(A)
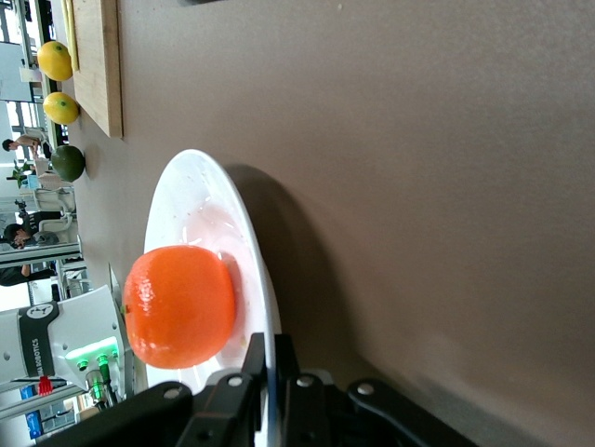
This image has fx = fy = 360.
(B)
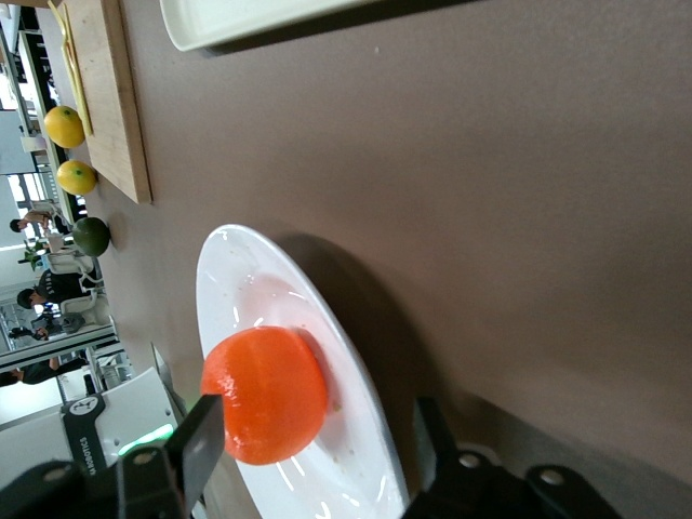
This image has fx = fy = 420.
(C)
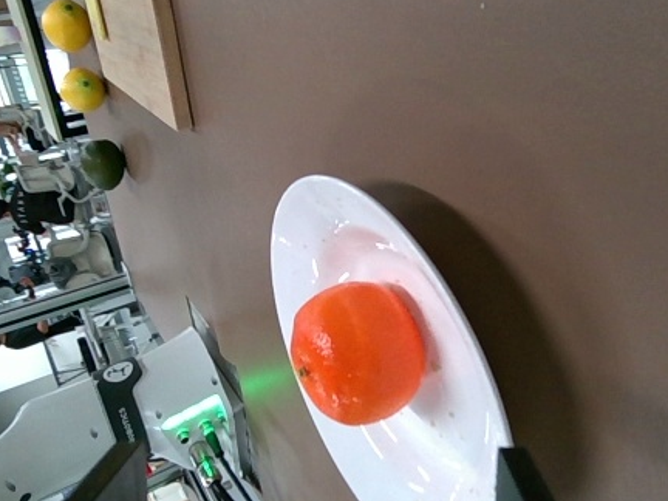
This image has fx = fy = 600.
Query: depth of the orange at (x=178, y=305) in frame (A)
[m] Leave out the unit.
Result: 0.188
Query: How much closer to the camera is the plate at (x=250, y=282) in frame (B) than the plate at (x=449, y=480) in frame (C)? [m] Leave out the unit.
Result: 0.051
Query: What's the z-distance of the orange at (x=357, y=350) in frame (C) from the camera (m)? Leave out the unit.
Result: 0.282
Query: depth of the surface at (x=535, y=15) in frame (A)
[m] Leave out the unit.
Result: 0.084
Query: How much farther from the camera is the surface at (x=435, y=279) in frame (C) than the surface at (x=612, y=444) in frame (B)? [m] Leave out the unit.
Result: 0.110
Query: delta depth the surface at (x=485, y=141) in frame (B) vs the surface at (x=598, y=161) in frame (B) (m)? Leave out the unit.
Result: 0.024
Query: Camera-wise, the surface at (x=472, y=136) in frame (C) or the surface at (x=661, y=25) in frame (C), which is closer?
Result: surface at (x=661, y=25) in frame (C)
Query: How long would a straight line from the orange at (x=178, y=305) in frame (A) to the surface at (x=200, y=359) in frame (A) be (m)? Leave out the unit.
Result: 0.035
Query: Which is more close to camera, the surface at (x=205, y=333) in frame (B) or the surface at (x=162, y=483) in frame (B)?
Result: surface at (x=162, y=483) in frame (B)
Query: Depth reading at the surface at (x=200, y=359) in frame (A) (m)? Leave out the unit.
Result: 0.199
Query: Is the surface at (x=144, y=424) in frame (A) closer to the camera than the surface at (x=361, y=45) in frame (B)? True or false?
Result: True.
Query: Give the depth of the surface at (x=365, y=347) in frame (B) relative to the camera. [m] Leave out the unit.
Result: 0.201
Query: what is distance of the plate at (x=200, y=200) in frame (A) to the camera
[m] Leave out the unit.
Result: 0.231
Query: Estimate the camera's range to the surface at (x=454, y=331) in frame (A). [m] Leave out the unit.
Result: 0.112
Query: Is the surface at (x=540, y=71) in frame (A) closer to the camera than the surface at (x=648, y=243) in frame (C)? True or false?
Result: True.
